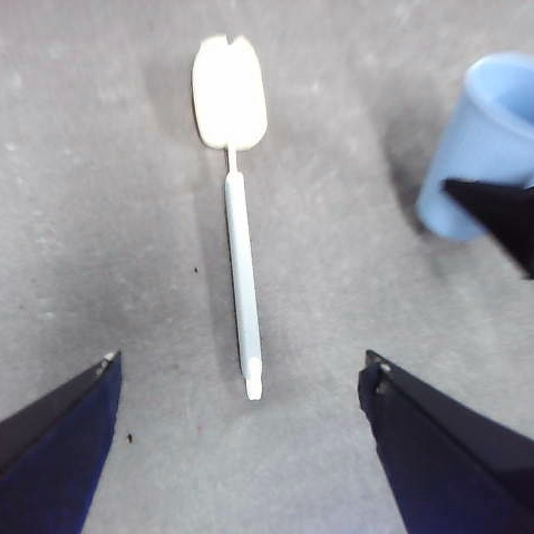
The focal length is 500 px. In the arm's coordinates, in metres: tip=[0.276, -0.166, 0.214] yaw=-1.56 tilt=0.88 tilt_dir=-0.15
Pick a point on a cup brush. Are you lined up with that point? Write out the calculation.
Cup brush: at (234, 211)
Going straight down, the gripper lands at: (178, 472)
Gap right in the picture ~ 0.028 m
Gap up in the picture ~ 0.174 m
Picture right, in the arm's axes = (cos(yaw), sin(yaw)) = (cos(-1.56), sin(-1.56)) = (0.011, -1.000)
Picture up, in the arm's axes = (-sin(yaw), cos(yaw)) = (1.000, 0.011)
Move = gap right * picture right + gap up * picture up = 0.028 * (0.011, -1.000) + 0.174 * (1.000, 0.011) = (0.174, -0.026) m
New position = tip + move = (0.276, -0.166) + (0.174, -0.026) = (0.450, -0.192) m
Length of the move = sqrt(0.174**2 + (-0.026)**2) = 0.176 m
Lined up (within 0.02 m)? 0.176 >= 0.02, so no
